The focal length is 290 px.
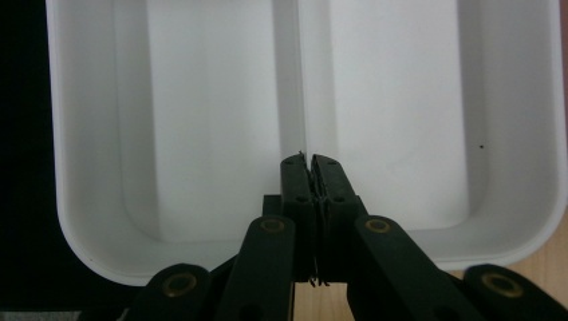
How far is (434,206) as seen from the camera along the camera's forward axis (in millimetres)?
187

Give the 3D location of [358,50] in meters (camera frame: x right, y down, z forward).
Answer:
(0.049, -0.072, 0.189)

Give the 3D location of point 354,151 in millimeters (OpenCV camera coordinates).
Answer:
(46, -5, 189)

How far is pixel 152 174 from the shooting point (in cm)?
18.9

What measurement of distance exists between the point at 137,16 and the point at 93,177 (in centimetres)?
10.8

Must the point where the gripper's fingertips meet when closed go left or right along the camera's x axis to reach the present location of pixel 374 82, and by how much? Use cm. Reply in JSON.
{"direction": "right", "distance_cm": 5.0}

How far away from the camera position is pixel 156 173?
0.189 meters

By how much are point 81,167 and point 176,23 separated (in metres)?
0.108

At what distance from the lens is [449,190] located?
187 mm

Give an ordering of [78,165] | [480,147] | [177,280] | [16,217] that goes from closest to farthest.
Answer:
[177,280] → [78,165] → [480,147] → [16,217]

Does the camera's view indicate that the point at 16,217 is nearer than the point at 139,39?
No

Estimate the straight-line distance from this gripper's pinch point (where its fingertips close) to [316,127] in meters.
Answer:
0.082

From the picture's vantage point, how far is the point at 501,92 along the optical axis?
17.8cm

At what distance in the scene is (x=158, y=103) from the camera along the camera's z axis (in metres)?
0.190

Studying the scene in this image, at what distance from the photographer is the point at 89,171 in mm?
161

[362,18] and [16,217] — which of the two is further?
[16,217]

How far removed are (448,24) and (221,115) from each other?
0.159 metres

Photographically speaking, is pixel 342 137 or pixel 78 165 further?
pixel 342 137

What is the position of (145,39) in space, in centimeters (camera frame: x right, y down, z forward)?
(-9.1, -7.9, 19.0)

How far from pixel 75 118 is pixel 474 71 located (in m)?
0.238

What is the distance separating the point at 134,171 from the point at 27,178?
0.488 ft

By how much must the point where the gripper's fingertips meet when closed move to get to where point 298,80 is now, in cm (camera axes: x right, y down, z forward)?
(0.1, -5.8, 7.7)

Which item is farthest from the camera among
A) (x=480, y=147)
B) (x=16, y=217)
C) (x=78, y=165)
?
(x=16, y=217)

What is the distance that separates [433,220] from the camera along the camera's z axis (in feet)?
0.611

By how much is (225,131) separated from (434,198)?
0.466 ft

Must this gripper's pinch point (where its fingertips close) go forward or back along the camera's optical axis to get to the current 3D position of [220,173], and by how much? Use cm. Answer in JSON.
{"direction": "forward", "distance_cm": 7.8}

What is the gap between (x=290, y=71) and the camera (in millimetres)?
189
